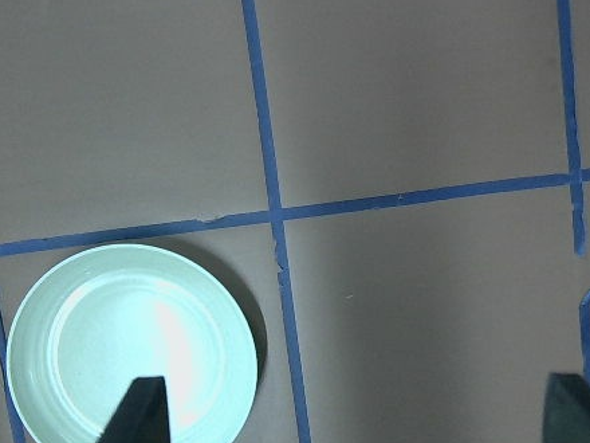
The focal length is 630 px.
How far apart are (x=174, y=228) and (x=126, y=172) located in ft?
0.192

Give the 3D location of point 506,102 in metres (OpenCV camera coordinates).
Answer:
(0.165, -0.092, 0.488)

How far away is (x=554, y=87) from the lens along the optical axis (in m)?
0.486

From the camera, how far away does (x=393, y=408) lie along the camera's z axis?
0.513 meters

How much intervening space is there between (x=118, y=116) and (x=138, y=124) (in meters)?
0.017

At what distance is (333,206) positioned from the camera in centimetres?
50.0

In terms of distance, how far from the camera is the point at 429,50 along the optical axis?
0.486m

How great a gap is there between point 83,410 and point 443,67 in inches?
15.67

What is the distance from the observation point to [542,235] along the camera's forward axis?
0.496 meters

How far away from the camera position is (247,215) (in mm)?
503

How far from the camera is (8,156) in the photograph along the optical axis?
50.5 cm

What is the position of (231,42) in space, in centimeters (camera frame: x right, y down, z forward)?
(-4.9, -13.8, 49.1)

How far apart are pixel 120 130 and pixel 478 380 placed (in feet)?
1.155

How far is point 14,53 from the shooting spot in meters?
0.498

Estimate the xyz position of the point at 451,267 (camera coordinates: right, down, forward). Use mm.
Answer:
(126, 37, 501)

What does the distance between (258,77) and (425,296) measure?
0.718ft

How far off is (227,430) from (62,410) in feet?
0.450

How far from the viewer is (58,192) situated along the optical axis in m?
0.506
